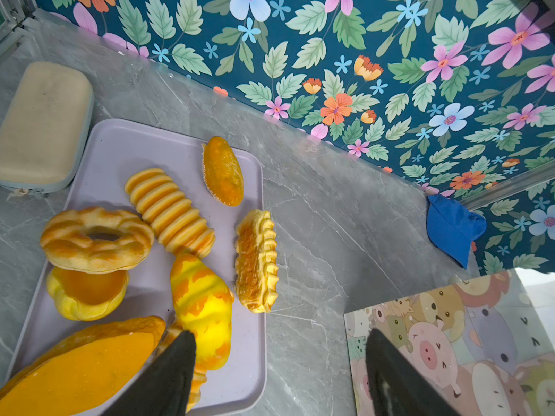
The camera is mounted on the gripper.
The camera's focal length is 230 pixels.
> Checking: how far is the spot at column 64, row 344 from my camera right now (mm)?
226 mm.
> Of the two, the spot at column 286, row 157 and the spot at column 505, row 374, which one is farther back?
The spot at column 286, row 157.
> Guess how far the spot at column 373, row 144 is from the lens. Answer in mm.
618 mm.
> Distance from camera to the spot at column 535, row 137: does it exceed 300 mm? Reply YES or NO.
YES.
